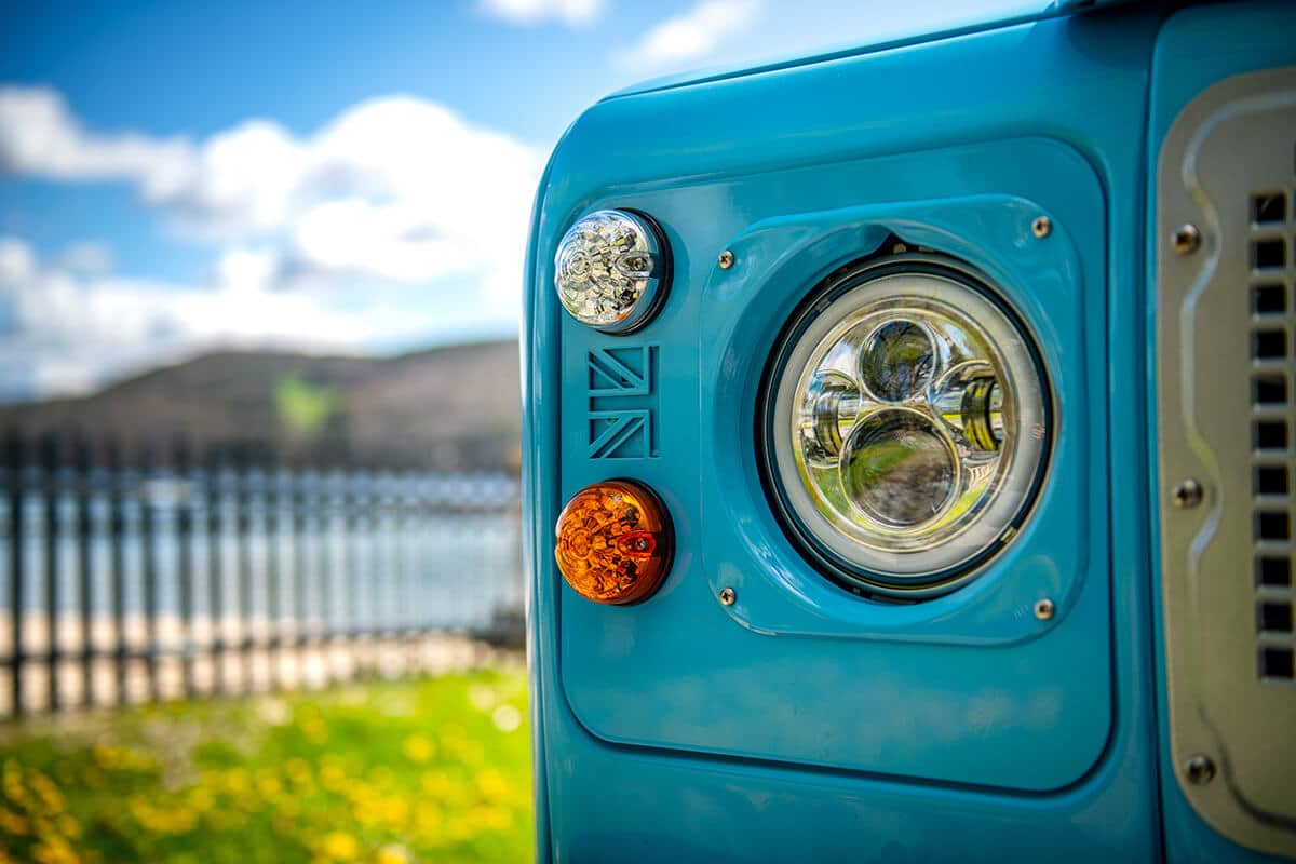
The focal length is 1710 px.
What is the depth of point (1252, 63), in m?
0.85
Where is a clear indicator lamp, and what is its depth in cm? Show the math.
Position in the image: (611, 270)
Edges: (605, 332), (620, 210)
Size in pixels = √((620 − 605)² + (332 − 210)²) = 123 px
Real size ≈ 7.3 cm
Distance = focal length × real size / size in pixels = 1710 × 7.3 / 123 = 101.5 cm
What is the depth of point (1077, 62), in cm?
90.7
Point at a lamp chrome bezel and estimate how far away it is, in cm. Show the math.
Position in the image: (782, 434)
Edges: (888, 258), (888, 597)
Size in pixels = 597 − 258 = 339 px
Real size ≈ 19.3 cm
Distance = focal length × real size / size in pixels = 1710 × 19.3 / 339 = 97.4 cm
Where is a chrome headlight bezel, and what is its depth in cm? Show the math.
Position in the image: (1018, 410)
Edges: (900, 597), (909, 253)
Size in pixels = √((909 − 900)² + (597 − 253)²) = 344 px
Real size ≈ 19.3 cm
Distance = focal length × real size / size in pixels = 1710 × 19.3 / 344 = 95.9 cm
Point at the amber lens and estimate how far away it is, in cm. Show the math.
Position in the image: (615, 541)
Edges: (611, 603), (617, 481)
Size in pixels = √((617 − 611)² + (603 − 481)²) = 122 px
Real size ≈ 7.2 cm
Distance = focal length × real size / size in pixels = 1710 × 7.2 / 122 = 100.9 cm
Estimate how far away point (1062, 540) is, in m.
0.89
